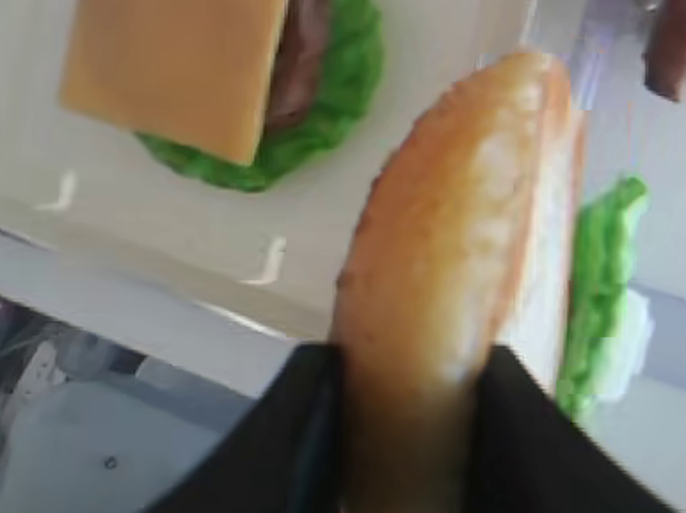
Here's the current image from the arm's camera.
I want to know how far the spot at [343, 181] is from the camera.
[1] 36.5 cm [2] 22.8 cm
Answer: [1] 36.5 cm
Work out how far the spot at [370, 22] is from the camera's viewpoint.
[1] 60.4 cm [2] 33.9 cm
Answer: [2] 33.9 cm
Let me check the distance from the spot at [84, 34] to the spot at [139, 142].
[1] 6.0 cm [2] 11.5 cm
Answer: [1] 6.0 cm
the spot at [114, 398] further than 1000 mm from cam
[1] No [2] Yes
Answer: [1] No
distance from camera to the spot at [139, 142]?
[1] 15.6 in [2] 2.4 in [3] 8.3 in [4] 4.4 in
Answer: [1] 15.6 in
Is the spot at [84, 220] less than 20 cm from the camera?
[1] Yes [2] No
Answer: [2] No
